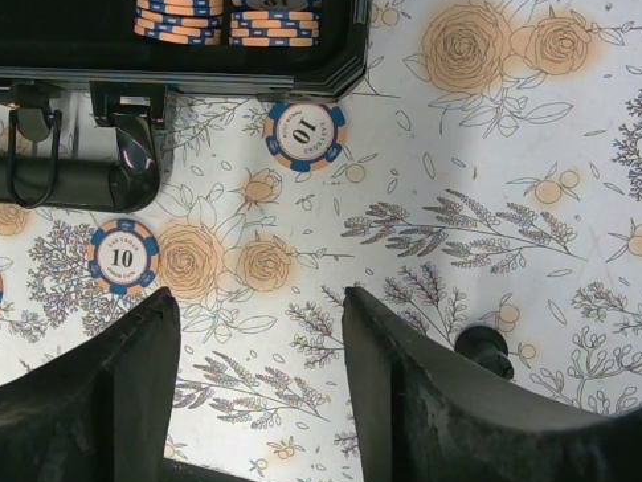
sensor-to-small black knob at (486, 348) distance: 271 millimeters
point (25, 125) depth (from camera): 267 millimeters
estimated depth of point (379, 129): 279 millimeters
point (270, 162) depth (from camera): 284 millimeters
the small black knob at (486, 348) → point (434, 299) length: 32 millimeters
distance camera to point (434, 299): 284 millimeters
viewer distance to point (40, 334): 302 millimeters
